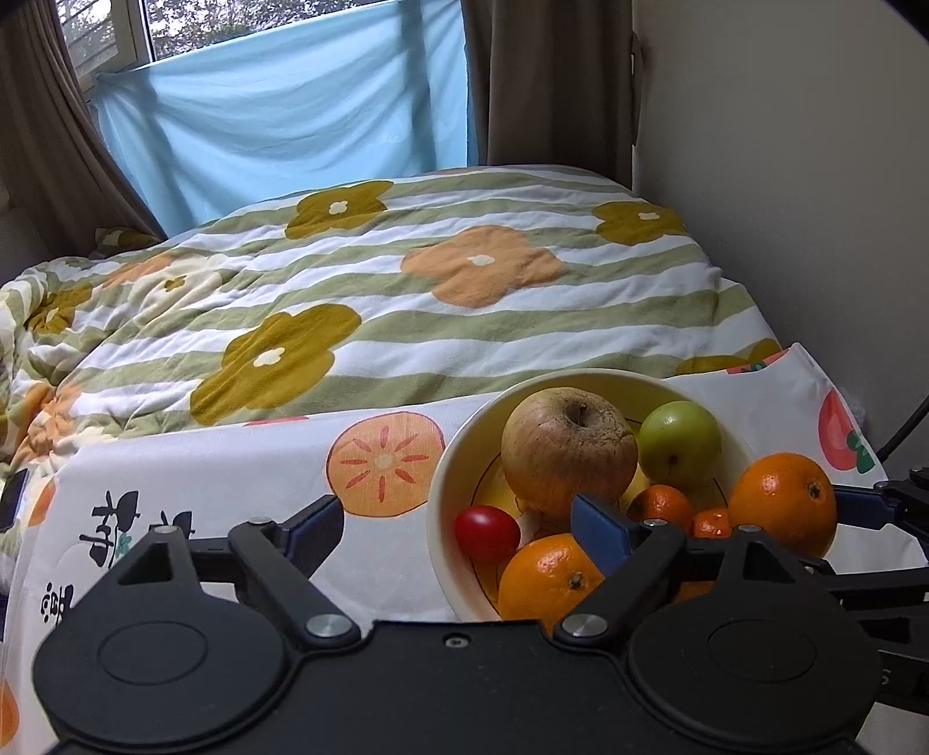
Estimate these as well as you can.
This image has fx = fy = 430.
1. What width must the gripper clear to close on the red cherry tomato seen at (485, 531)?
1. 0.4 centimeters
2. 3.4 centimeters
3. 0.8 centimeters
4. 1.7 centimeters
2
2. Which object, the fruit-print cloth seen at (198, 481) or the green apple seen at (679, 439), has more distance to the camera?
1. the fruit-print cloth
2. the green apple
1
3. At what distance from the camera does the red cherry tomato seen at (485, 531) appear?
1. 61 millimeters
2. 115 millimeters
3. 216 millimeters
3
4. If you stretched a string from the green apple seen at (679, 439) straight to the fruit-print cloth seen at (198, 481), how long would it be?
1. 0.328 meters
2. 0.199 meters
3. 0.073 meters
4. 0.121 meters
1
